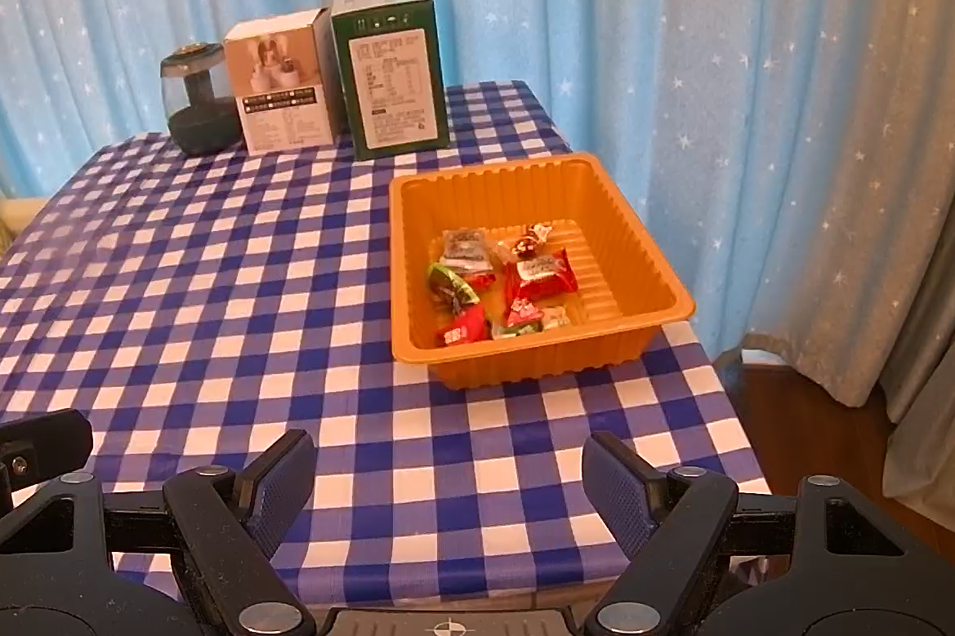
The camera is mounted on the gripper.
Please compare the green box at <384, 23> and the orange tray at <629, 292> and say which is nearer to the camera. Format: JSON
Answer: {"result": "orange tray"}
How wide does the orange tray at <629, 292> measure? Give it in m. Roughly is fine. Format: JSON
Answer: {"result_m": 0.21}
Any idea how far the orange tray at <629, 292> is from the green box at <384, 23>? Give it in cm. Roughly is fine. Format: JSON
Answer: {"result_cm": 44}
